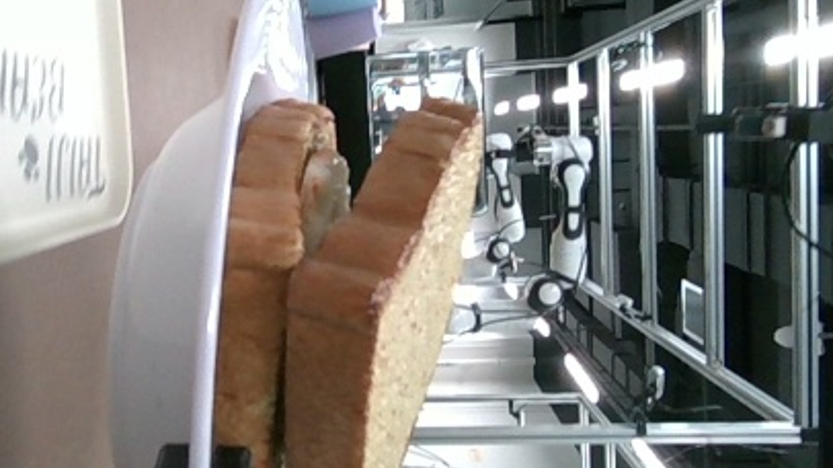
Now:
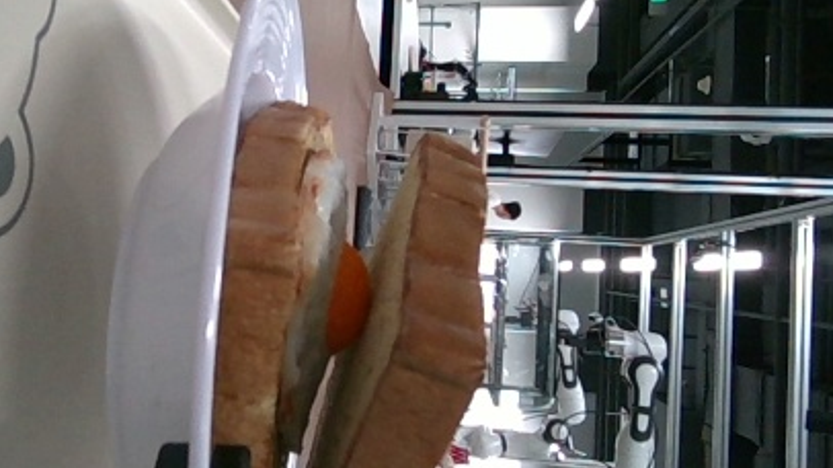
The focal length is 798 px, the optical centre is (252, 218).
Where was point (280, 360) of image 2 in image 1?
moved
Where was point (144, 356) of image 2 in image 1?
moved
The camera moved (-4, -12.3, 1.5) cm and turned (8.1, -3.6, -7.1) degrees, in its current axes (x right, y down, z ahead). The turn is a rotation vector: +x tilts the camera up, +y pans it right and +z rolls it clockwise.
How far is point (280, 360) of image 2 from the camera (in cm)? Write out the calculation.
Match in image 1: it moved, so can't triangulate
Depth by eye ≈ 16.0 cm
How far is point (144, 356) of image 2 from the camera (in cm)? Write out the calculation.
Match in image 1: it moved, so can't triangulate
Depth by eye ≈ 15.8 cm
